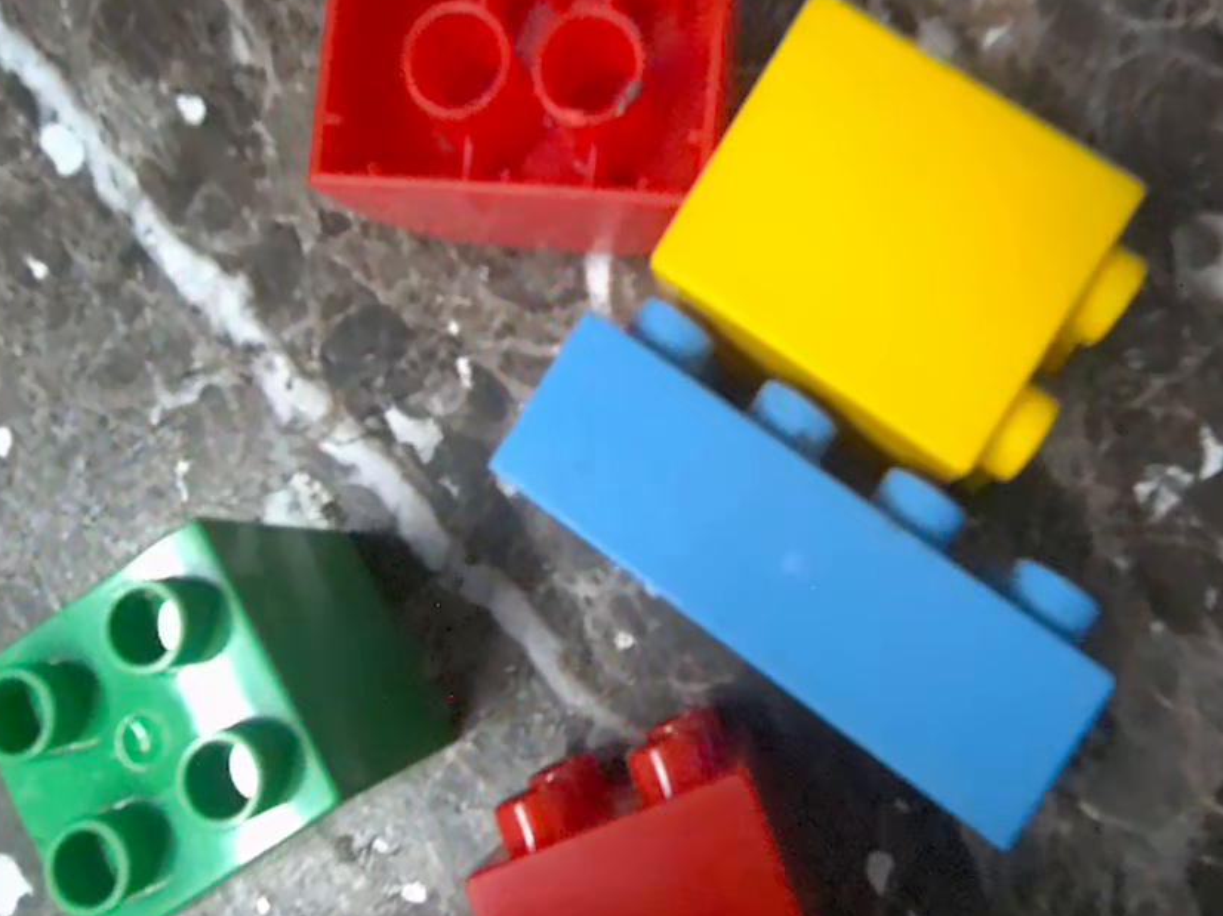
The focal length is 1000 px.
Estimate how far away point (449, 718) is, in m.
0.136
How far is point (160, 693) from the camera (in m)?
0.103
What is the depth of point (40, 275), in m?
0.148
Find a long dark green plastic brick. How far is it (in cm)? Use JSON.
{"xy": [213, 696], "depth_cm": 10.2}
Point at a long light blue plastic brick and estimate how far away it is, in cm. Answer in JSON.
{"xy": [943, 671], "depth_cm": 9.8}
